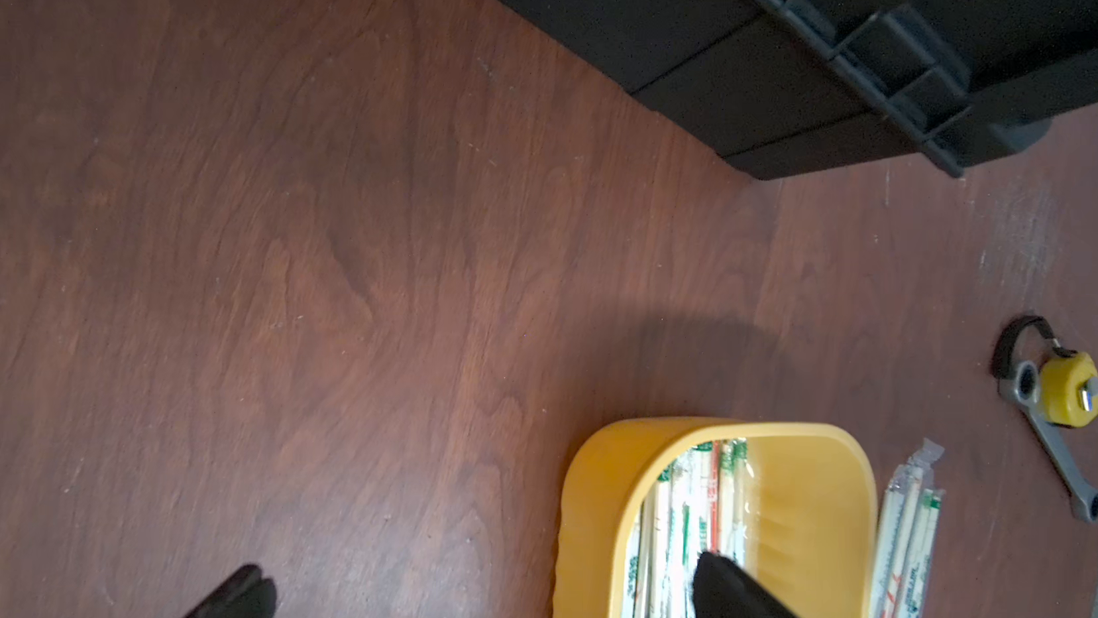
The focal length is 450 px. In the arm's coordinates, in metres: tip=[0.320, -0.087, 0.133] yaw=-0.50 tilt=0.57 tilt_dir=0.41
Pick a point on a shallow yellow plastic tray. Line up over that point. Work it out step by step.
Shallow yellow plastic tray: pixel (818, 498)
Going straight down, the gripper lands at: (395, 425)
Error right in the image ≈ 0.226 m
Error up in the image ≈ -0.051 m
Image right, in the arm's axes = (cos(yaw), sin(yaw)) = (cos(-0.50), sin(-0.50)) = (0.878, -0.479)
Image up, in the arm's axes = (-sin(yaw), cos(yaw)) = (0.479, 0.878)
Move = error right × image right + error up × image up = 0.226 × (0.878, -0.479) + (-0.051) × (0.479, 0.878) = (0.174, -0.153) m
Target = tip + move = (0.320, -0.087) + (0.174, -0.153) = (0.494, -0.240) m
Distance to move = √(0.174² + (-0.153)²) = 0.232 m
Lined up to begin with (within 0.02 m)? 0.232 ≥ 0.02, so no
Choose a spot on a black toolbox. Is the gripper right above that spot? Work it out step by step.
Black toolbox: pixel (845, 37)
Going straight down, the gripper lands at: (395, 425)
Error right in the image ≈ 0.129 m
Error up in the image ≈ 0.134 m
Image right, in the arm's axes = (cos(yaw), sin(yaw)) = (cos(-0.50), sin(-0.50)) = (0.878, -0.479)
Image up, in the arm's axes = (-sin(yaw), cos(yaw)) = (0.479, 0.878)
Move = error right × image right + error up × image up = 0.129 × (0.878, -0.479) + 0.134 × (0.479, 0.878) = (0.177, 0.056) m
Target = tip + move = (0.320, -0.087) + (0.177, 0.056) = (0.497, -0.031) m
Distance to move = √(0.177² + 0.056²) = 0.186 m
Lined up (within 0.02 m)? 0.186 ≥ 0.02, so no
